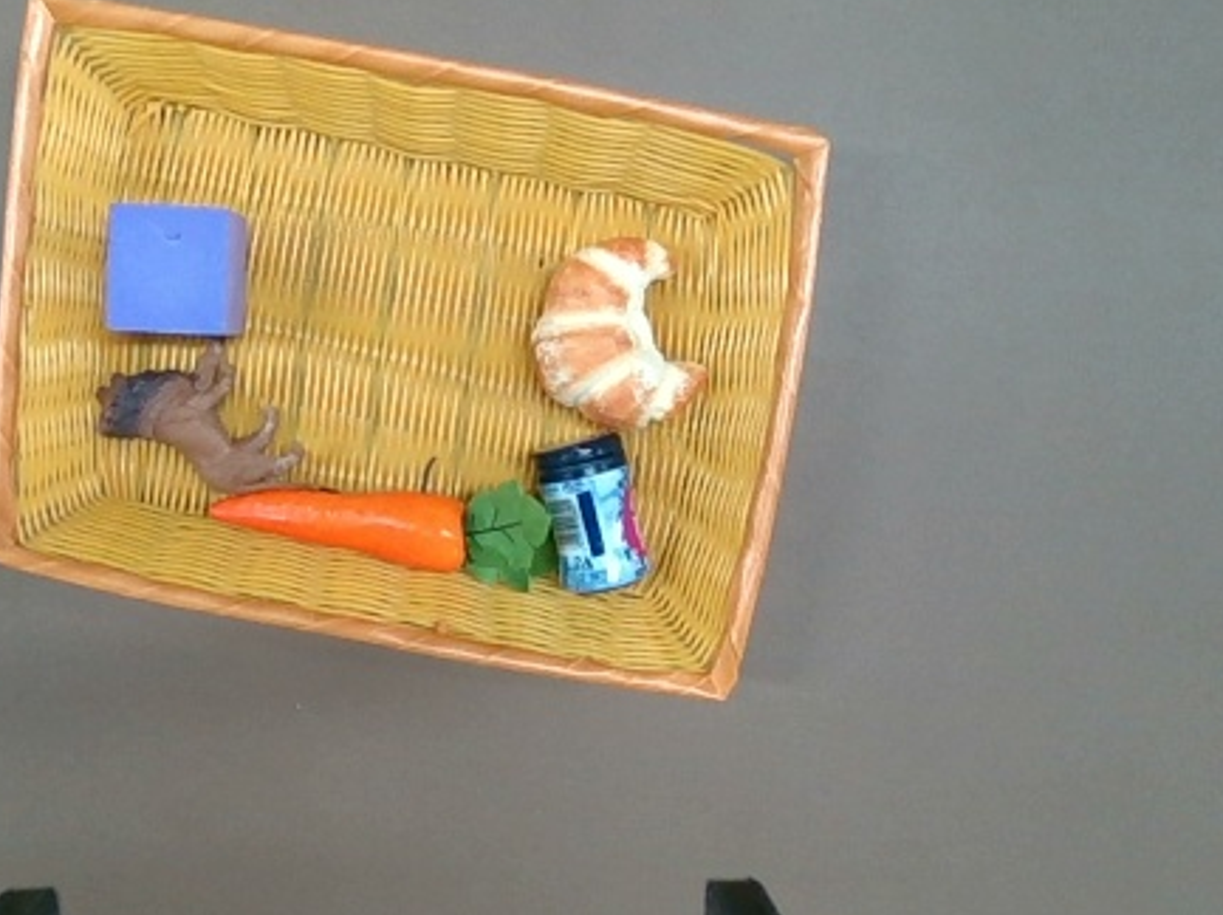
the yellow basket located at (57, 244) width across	0.395 meters
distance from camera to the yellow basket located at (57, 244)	0.556 meters
